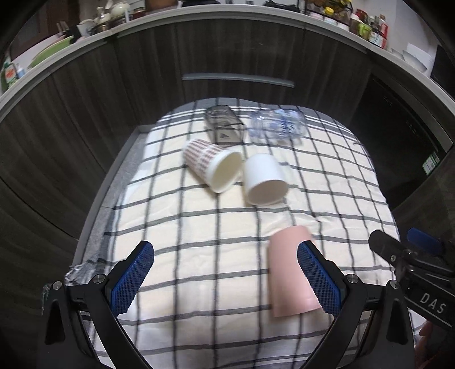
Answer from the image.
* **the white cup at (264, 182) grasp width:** 5.9 cm
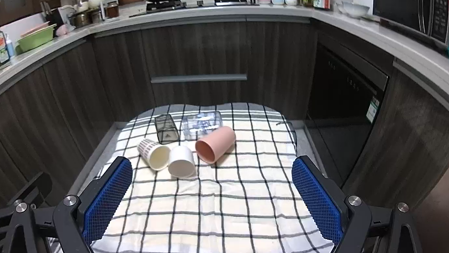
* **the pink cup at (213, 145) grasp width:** 6.6 cm
